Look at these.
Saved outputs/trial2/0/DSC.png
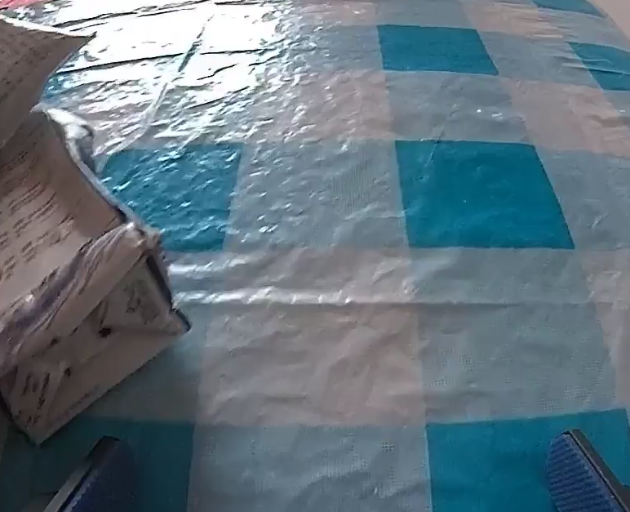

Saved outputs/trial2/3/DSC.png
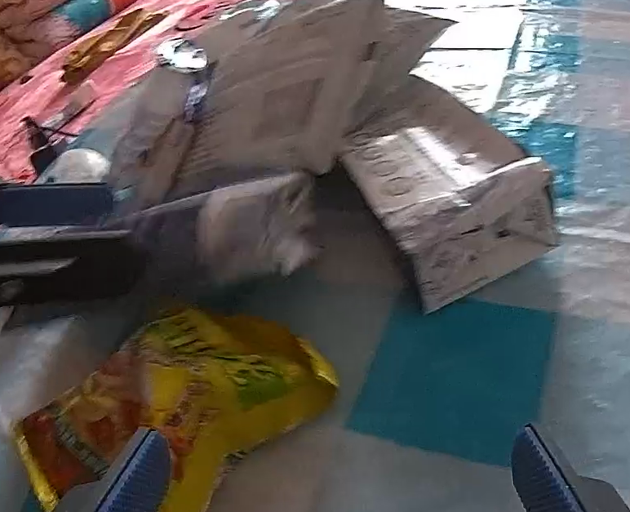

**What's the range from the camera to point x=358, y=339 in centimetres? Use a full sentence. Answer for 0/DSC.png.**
Point x=358, y=339 lies at roughly 13.1 cm from the camera.

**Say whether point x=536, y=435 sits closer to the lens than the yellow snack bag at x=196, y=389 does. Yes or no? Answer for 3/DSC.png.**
yes

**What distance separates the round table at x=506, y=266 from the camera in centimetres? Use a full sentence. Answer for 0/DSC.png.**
The round table at x=506, y=266 lies at roughly 14.5 cm from the camera.

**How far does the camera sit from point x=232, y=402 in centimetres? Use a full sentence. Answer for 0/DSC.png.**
The camera sees point x=232, y=402 at a depth of 12.1 cm.

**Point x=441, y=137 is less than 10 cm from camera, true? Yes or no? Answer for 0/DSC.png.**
no

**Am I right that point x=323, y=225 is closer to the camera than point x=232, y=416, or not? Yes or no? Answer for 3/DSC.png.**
no

